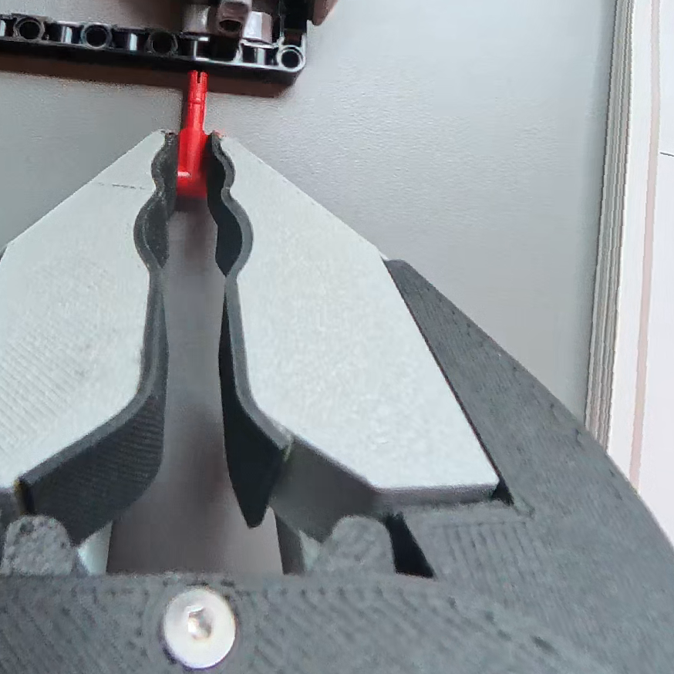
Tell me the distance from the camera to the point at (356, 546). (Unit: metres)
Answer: That's 0.066 m.
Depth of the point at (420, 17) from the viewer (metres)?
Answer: Maybe 0.164 m.
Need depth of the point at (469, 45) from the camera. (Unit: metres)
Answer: The camera is 0.168 m from the point at (469, 45).
